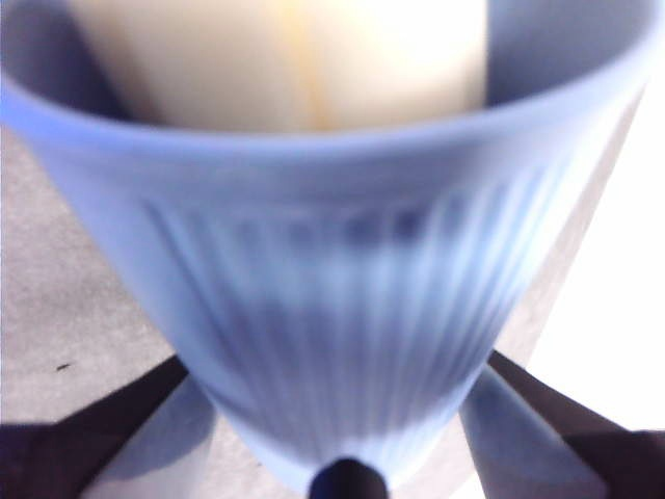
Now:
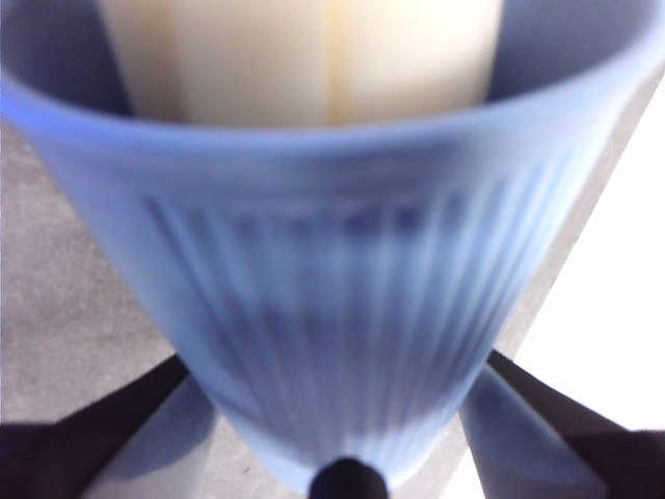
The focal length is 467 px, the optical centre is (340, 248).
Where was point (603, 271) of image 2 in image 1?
[640, 208]
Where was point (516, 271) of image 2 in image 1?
moved
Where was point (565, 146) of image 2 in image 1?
moved
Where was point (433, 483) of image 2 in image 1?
hidden
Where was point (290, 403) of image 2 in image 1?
moved
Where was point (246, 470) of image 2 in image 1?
hidden
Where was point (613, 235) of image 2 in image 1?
[649, 167]
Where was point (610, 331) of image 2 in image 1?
[652, 270]
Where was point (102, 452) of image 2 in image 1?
on the gripper
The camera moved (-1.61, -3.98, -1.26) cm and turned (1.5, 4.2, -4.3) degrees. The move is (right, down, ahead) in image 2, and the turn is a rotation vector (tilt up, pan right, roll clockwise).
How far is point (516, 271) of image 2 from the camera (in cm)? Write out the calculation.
Same point in image 1: it moved, so can't triangulate
Estimated depth ≈ 7.2 cm
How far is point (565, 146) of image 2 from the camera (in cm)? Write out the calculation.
Same point in image 1: it moved, so can't triangulate
Estimated depth ≈ 6.0 cm
